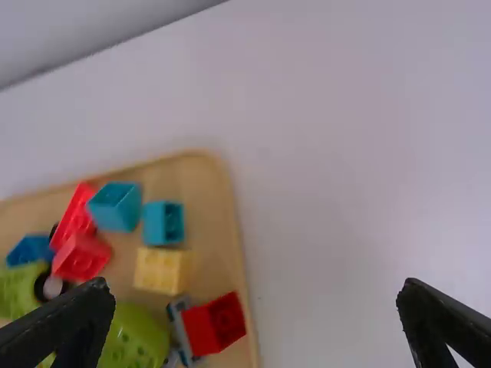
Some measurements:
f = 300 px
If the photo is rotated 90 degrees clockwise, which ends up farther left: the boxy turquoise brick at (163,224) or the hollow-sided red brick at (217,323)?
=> the hollow-sided red brick
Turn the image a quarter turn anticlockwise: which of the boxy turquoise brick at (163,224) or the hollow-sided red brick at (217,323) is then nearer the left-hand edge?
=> the boxy turquoise brick
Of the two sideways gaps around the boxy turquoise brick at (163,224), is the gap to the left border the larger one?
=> no
